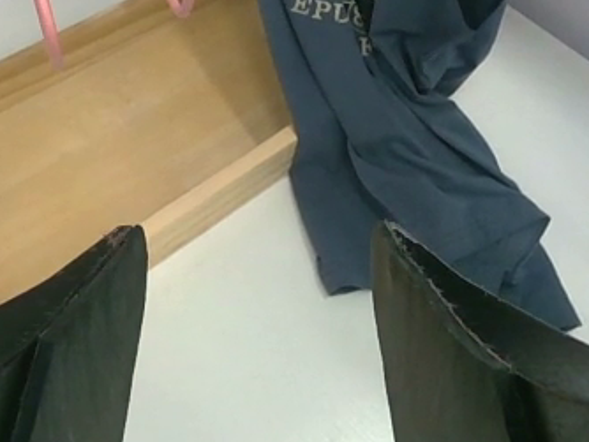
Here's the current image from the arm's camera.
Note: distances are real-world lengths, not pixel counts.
The spot at (111, 217) and the spot at (180, 97) are 14.8 cm apart.
Of the spot at (290, 428) and the spot at (275, 29), the shallower in depth is the spot at (290, 428).
Going straight from the spot at (275, 29) to the spot at (136, 178) covers 18.7 cm.
